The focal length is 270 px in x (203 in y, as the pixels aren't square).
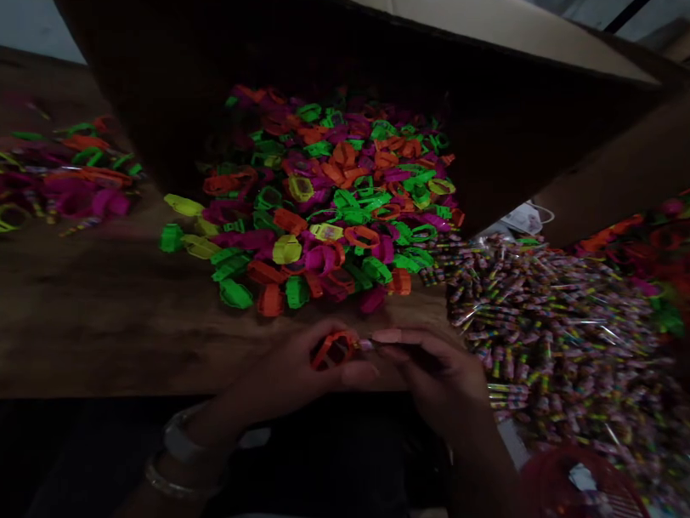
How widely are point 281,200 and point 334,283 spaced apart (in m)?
0.193

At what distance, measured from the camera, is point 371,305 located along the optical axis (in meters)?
0.388

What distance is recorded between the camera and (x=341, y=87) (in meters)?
0.606

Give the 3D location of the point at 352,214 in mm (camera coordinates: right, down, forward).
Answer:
(13, -100, 453)

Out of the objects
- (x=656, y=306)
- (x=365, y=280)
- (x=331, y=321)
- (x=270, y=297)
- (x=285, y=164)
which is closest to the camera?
(x=331, y=321)

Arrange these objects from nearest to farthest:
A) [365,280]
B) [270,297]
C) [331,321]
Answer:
1. [331,321]
2. [270,297]
3. [365,280]

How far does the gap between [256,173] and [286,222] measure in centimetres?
13.2

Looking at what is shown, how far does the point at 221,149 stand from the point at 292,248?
0.328 m

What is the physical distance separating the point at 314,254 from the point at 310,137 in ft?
1.117

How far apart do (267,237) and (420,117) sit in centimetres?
57.2

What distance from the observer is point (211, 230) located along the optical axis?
399 millimetres

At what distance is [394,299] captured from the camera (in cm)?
42.9

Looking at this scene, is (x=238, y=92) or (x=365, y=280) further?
(x=238, y=92)

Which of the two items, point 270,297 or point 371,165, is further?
point 371,165

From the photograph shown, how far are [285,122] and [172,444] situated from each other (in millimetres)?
591

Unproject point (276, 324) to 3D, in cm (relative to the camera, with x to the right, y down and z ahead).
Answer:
(-9.0, 11.5, 35.7)

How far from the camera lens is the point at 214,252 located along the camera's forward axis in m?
0.380

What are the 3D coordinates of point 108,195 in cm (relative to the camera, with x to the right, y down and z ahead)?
(-33.4, -11.9, 38.0)

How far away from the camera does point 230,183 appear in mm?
454

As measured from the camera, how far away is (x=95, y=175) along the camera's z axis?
41.3cm

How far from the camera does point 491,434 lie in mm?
201

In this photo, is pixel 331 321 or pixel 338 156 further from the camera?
pixel 338 156

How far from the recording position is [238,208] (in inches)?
16.43
